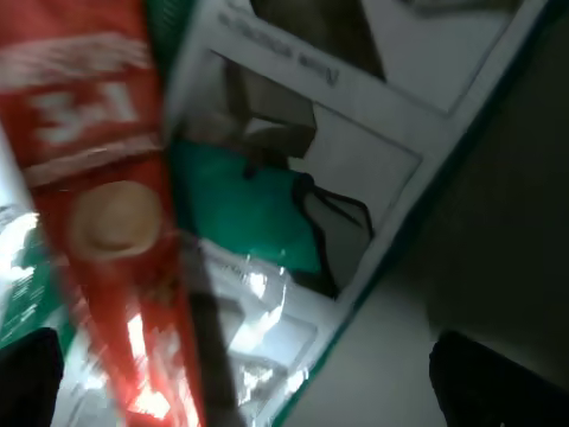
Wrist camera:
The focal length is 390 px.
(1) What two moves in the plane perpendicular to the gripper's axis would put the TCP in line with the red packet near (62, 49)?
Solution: left 3.3 cm, up 6.8 cm
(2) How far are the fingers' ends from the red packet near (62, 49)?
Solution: 7.6 cm
